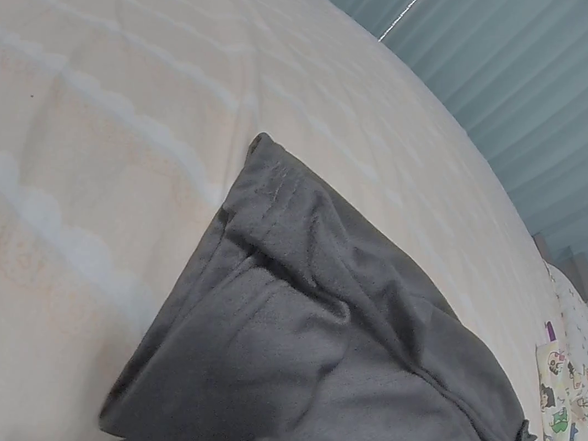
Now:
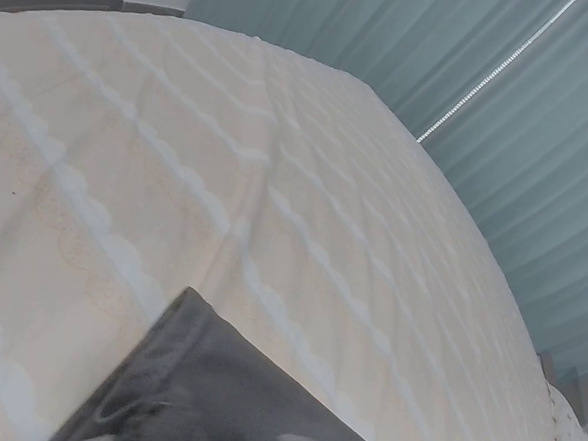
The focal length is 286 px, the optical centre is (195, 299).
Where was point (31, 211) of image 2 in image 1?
[54, 107]
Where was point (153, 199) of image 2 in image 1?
[164, 87]
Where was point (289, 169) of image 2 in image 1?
[271, 61]
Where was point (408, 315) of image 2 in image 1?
[409, 179]
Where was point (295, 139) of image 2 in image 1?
[268, 38]
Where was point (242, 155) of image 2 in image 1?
[227, 51]
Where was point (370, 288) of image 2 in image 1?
[371, 155]
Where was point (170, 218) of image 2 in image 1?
[184, 99]
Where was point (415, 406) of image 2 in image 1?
[436, 256]
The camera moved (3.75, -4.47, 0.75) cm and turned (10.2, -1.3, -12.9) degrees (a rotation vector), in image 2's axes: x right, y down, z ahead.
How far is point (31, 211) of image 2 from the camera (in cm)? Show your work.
In image 1: (54, 107)
Lens distortion: too large to triangulate
Depth by eye ≈ 13.6 cm
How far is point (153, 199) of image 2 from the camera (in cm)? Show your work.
In image 1: (164, 87)
Lens distortion: too large to triangulate
Depth by eye ≈ 17.2 cm
